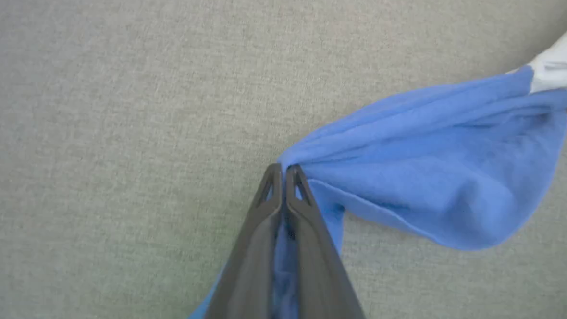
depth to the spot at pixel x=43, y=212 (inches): 4.8
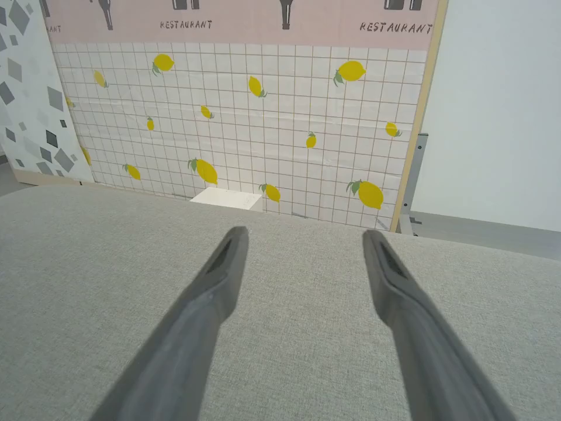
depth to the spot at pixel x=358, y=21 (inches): 28.1
